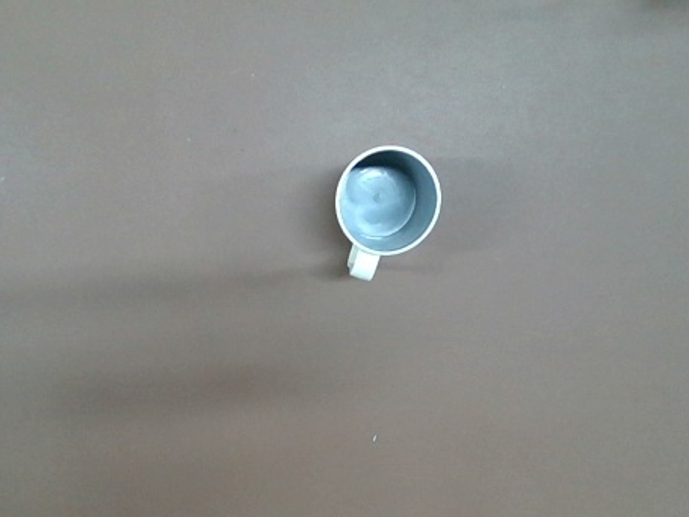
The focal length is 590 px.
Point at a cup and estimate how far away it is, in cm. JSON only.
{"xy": [389, 189], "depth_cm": 54.1}
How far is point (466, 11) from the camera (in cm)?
50.2
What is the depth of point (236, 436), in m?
0.61
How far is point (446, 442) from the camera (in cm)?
60.6
